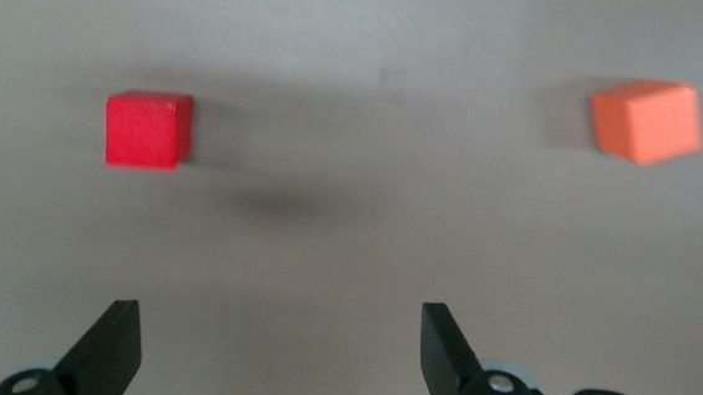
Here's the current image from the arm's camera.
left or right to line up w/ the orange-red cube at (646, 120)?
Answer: right
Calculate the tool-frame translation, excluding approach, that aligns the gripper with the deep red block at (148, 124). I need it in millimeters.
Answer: 106 millimeters left; 53 millimeters up
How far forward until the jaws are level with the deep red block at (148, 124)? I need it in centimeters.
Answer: around 17.9 centimeters
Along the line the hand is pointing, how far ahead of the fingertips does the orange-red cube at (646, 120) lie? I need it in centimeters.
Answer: around 19.0 centimeters
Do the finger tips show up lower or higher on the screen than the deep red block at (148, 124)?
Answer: lower
